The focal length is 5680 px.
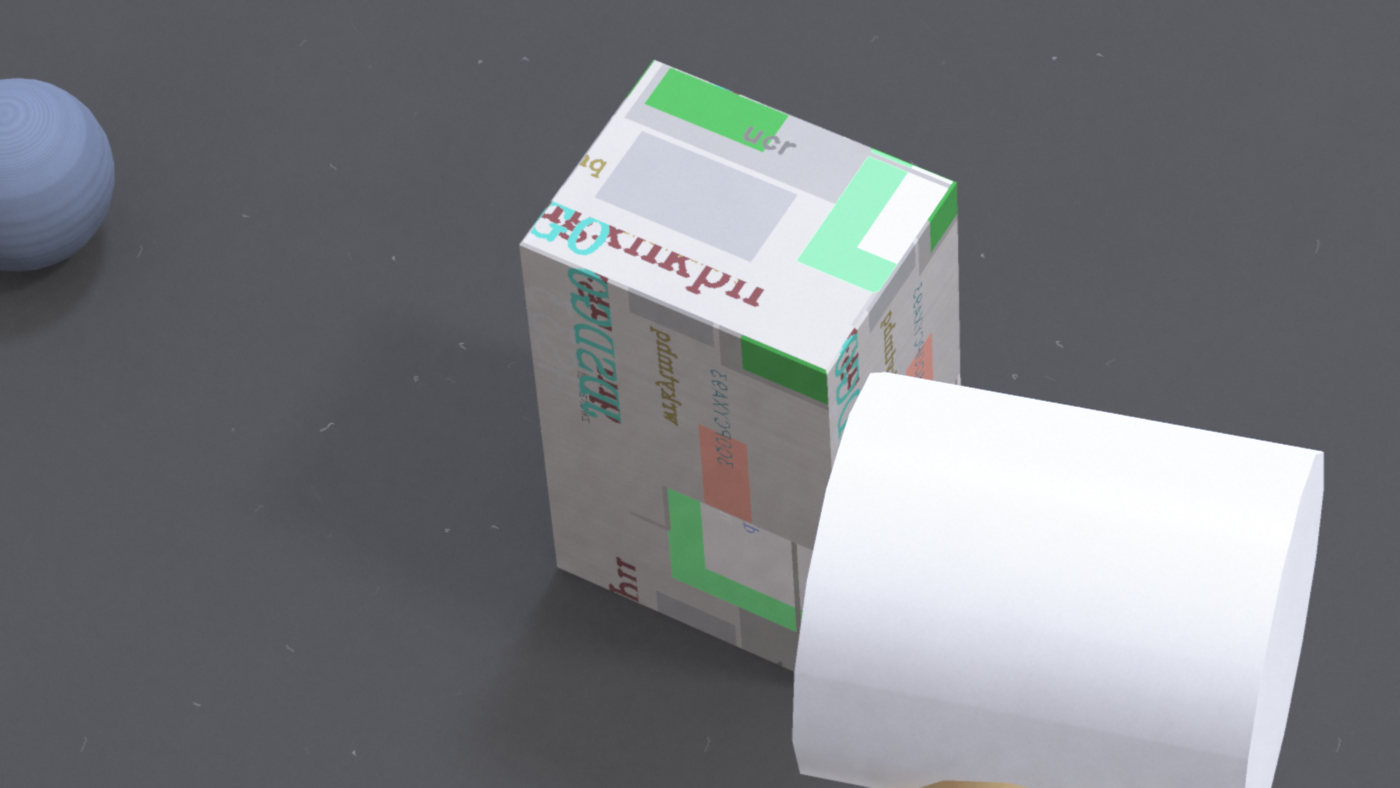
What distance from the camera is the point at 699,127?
151.1 cm

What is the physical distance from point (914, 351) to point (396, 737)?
0.614 feet

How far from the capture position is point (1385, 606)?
159.0cm

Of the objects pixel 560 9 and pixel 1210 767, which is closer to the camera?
pixel 1210 767

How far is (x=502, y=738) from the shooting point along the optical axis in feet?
5.175

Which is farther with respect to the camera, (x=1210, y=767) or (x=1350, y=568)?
(x=1350, y=568)

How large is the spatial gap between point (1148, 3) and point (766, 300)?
292 millimetres

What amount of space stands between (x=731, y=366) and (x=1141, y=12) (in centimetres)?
29.3

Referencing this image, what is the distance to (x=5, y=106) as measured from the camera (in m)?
1.648

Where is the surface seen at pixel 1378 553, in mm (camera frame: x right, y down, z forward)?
(191, 45, 1601)

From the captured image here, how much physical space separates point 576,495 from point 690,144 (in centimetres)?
12.0

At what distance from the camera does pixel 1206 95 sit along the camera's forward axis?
170.3 cm

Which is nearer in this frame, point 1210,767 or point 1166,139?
point 1210,767

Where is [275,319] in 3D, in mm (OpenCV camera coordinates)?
(-125, -22, 1669)

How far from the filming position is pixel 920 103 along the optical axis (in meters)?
1.706

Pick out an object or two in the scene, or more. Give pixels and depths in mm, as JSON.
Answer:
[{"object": "box", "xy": [723, 344], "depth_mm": 1476}]

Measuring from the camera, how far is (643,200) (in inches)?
58.95

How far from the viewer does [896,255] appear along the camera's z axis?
58.36 inches
